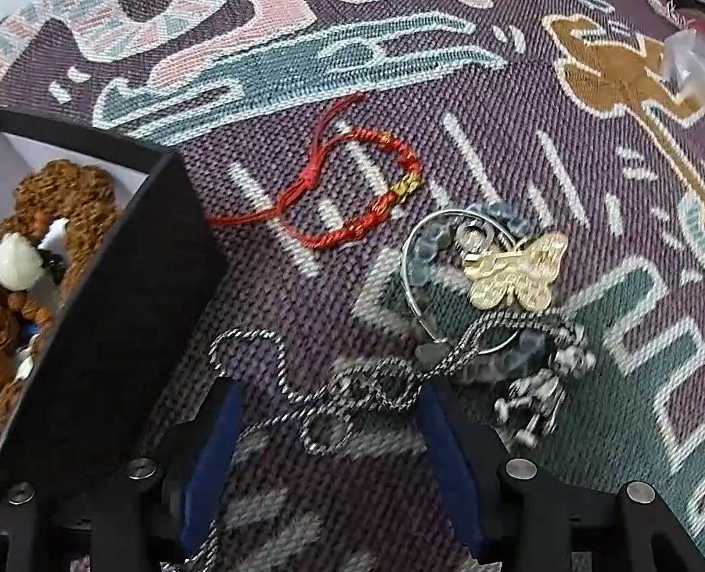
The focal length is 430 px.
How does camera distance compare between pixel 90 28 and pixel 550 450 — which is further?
pixel 90 28

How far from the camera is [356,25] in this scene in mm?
211

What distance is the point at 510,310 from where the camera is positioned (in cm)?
13.7

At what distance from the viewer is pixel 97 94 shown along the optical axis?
18.3 cm

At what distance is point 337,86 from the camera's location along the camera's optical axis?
18.4cm

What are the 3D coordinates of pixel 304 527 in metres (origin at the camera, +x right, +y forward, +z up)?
(-0.013, 0.109, -0.070)

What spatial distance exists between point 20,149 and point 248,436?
13.3cm

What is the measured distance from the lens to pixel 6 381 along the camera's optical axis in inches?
3.91

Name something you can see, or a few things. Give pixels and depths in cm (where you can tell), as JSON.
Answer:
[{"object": "black box", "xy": [131, 321], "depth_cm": 9.5}, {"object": "silver chain", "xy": [325, 390]}, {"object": "red cord bracelet", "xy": [360, 197]}, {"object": "grey bead bracelet", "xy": [436, 245]}, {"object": "brown bead strand", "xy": [64, 191]}]

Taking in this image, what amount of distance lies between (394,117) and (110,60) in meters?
0.173

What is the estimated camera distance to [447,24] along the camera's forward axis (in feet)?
0.716

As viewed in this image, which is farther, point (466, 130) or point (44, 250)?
point (466, 130)

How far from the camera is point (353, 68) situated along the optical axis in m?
0.190

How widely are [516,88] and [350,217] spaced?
12.3 centimetres

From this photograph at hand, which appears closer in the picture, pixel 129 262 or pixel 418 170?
pixel 129 262

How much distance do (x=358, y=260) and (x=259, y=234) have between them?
0.036m

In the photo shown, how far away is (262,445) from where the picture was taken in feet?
0.390

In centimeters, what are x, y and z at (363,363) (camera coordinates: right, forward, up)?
(0.4, 13.1, -2.4)
